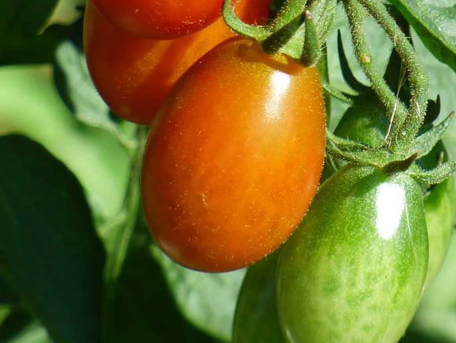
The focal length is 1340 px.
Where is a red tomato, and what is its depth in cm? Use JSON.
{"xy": [232, 158], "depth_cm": 25.1}
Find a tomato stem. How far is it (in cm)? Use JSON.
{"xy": [402, 46], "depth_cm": 26.3}
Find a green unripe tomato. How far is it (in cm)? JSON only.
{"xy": [353, 272], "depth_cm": 26.0}
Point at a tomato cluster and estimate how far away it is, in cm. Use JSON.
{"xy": [242, 116], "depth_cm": 25.2}
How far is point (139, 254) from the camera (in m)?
0.350
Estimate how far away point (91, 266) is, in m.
0.304
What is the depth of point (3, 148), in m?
0.317
